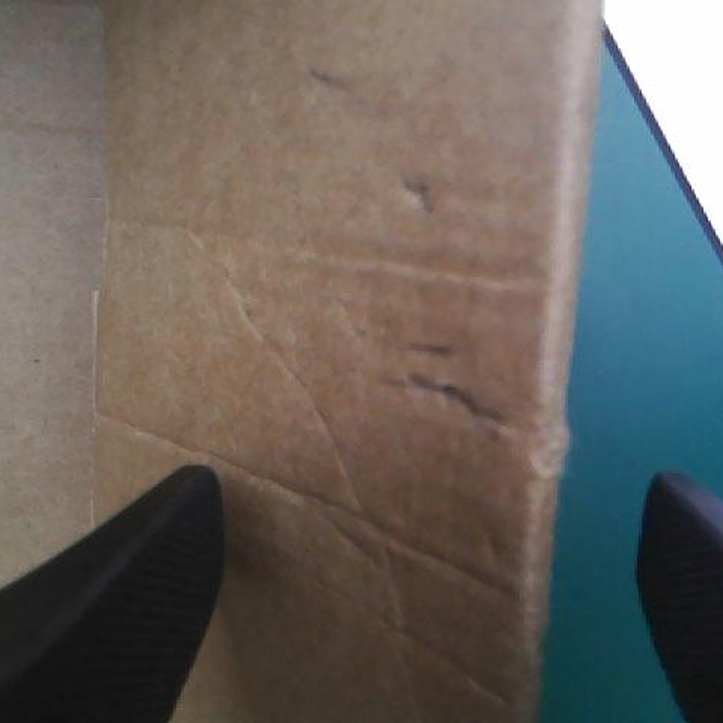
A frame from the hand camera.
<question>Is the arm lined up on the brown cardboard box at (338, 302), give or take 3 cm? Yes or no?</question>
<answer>No.</answer>
